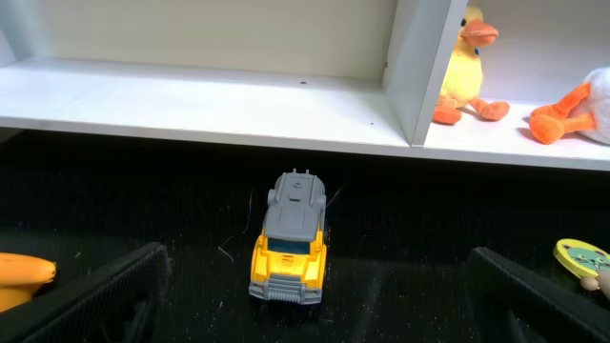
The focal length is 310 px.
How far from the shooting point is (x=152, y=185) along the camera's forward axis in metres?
0.375

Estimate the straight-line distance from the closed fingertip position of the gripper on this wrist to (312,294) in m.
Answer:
0.148

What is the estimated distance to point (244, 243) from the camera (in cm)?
30.6

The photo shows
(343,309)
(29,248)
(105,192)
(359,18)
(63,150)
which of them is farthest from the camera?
(63,150)

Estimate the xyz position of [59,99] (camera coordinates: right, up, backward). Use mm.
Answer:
(-268, 82, -344)

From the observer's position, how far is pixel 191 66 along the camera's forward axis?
1.487ft

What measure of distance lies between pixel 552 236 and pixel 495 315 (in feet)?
1.156

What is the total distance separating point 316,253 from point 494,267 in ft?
0.557

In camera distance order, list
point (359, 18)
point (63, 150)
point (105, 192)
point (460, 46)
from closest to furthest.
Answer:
1. point (460, 46)
2. point (105, 192)
3. point (359, 18)
4. point (63, 150)

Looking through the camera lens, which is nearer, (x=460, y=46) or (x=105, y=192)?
(x=460, y=46)

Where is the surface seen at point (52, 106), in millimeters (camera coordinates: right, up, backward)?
(-264, 71, -329)

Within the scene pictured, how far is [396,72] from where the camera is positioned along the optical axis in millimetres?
359

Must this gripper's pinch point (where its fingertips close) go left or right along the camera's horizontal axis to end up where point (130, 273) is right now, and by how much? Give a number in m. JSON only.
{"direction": "left", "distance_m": 0.042}

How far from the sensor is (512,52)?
0.369 m

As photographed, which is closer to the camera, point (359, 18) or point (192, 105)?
point (192, 105)

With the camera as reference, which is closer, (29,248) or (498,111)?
(29,248)

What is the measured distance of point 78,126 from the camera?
12.03 inches

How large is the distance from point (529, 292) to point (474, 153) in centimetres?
26.8

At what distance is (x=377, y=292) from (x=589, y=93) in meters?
0.289

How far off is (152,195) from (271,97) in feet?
0.595

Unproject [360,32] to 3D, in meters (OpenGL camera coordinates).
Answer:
(0.083, 0.185, -0.409)

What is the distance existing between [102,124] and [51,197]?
122 mm

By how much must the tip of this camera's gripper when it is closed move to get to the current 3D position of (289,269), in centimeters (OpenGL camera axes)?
(-0.7, -3.7, -13.5)

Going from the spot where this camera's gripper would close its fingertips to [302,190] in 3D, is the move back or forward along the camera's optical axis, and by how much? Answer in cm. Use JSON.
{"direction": "forward", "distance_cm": 17.0}

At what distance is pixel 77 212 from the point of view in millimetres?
328

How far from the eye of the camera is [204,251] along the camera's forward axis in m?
0.295

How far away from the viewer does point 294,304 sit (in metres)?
0.253
